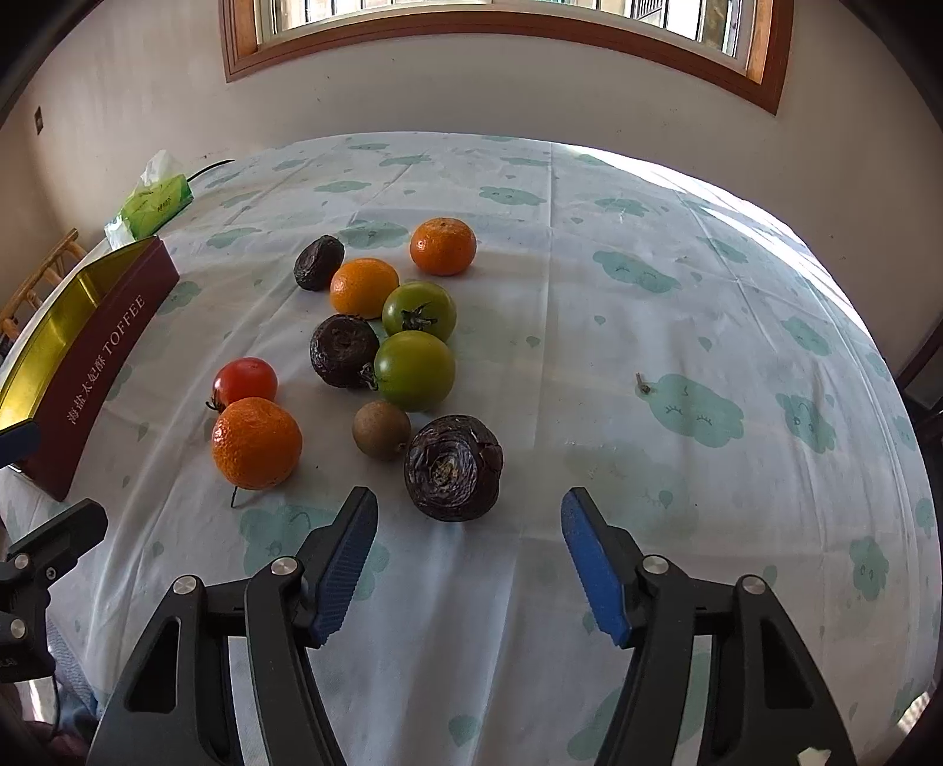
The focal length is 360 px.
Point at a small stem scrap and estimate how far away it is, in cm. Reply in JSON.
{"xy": [642, 385], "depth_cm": 17.5}
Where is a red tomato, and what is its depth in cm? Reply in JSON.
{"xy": [244, 380], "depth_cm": 14.3}
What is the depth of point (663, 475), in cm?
14.6
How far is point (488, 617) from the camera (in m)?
0.113
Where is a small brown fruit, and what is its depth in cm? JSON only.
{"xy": [381, 429], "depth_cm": 13.4}
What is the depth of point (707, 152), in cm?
60.1
